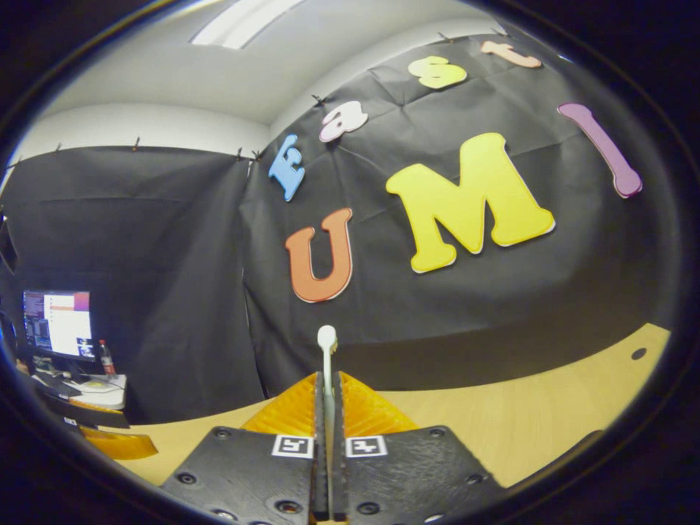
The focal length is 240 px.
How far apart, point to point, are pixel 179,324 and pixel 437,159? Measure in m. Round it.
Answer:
roughly 1.14 m
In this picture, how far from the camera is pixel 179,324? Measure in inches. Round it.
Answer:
roughly 29 in
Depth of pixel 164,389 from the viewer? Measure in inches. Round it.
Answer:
roughly 23 in
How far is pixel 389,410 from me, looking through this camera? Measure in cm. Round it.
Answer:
roughly 9 cm
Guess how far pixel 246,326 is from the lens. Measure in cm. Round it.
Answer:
roughly 97 cm
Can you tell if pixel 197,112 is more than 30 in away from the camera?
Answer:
yes
